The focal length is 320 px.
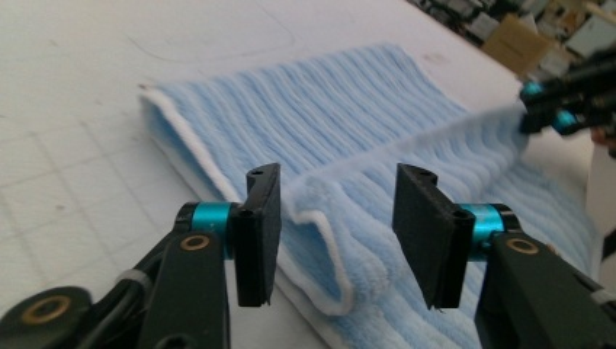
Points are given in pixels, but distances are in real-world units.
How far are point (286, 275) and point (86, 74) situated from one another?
0.16 metres

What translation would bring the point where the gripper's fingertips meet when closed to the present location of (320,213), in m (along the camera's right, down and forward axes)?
(-0.005, 0.011, 0.030)

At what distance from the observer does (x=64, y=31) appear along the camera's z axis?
7.60 inches

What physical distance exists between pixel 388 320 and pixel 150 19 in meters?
0.26

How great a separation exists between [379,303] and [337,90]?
169 millimetres

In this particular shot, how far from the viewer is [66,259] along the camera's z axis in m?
0.11

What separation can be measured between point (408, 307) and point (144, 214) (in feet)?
0.39

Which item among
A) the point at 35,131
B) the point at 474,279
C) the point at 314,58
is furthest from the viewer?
the point at 314,58

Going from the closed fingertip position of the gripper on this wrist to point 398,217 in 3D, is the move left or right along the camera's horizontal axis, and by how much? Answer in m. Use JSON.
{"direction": "right", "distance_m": 0.019}

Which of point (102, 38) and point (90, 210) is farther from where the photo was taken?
point (102, 38)

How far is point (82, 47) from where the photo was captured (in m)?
0.19

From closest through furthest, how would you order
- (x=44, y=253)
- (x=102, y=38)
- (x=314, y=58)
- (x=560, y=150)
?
(x=44, y=253)
(x=102, y=38)
(x=314, y=58)
(x=560, y=150)

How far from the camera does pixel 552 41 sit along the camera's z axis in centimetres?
241.1

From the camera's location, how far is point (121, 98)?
6.77 inches

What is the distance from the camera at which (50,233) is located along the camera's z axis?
0.12 m

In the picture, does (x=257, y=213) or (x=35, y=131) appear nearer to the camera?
(x=257, y=213)

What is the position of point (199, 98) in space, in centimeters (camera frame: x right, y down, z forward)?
(-6.1, -4.3, 17.9)

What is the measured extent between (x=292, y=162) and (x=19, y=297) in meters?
0.12

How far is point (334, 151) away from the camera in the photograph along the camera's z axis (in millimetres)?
199

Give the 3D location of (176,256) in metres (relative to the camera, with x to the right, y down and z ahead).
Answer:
(-0.026, 0.017, 0.063)

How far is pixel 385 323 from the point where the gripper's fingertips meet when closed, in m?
0.06

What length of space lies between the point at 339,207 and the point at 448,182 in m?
0.09

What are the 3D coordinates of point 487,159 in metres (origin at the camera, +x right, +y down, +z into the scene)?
(0.138, -0.011, 0.240)

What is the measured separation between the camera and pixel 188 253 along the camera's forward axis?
65mm

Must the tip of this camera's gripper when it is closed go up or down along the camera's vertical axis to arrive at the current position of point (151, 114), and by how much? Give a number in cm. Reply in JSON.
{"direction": "up", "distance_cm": 3.8}

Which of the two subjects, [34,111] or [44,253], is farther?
[34,111]

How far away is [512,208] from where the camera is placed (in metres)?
0.23
